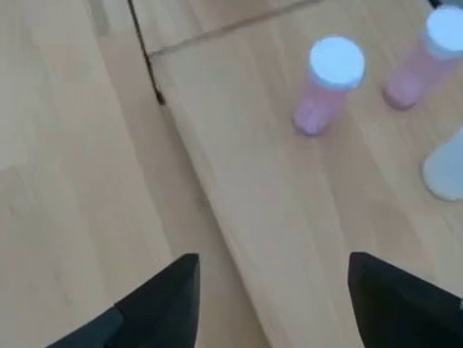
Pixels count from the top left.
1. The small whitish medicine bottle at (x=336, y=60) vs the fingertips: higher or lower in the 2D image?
higher
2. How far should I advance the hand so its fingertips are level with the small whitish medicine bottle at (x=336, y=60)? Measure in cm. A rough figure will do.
10 cm
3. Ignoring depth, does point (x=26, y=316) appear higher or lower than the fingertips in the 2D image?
lower
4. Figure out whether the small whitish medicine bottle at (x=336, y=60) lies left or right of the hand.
right
